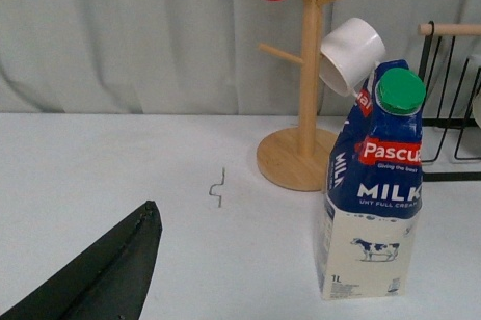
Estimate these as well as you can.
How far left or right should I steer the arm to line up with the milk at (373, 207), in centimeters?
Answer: 5.4 cm right
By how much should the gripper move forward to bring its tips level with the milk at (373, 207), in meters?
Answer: approx. 0.147 m
